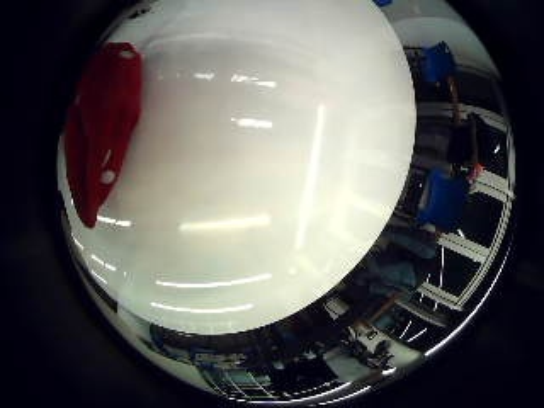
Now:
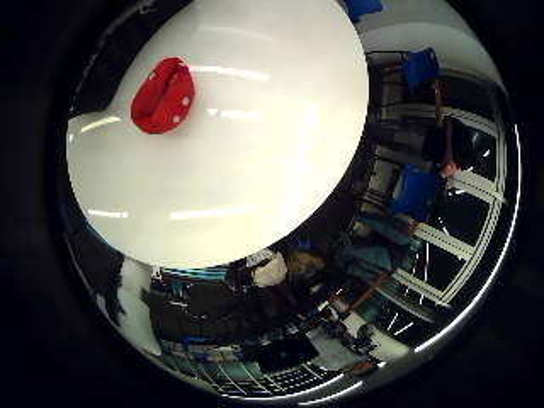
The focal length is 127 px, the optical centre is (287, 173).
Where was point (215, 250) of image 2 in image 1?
[222, 327]
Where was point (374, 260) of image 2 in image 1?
[399, 277]
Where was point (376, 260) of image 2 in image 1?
[401, 277]
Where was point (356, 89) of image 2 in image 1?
[406, 82]
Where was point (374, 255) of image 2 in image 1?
[400, 272]
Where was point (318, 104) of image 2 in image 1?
[383, 96]
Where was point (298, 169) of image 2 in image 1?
[357, 212]
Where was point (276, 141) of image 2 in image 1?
[329, 168]
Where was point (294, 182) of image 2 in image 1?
[349, 235]
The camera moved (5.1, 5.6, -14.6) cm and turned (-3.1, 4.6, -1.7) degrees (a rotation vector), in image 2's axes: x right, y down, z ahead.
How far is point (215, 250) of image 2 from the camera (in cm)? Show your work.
Same point in image 1: (222, 327)
Lens distortion: too large to triangulate
Depth ≈ 24.5 cm
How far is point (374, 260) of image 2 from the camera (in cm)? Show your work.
Same point in image 1: (399, 277)
Lens distortion: too large to triangulate
Depth ≈ 82.7 cm
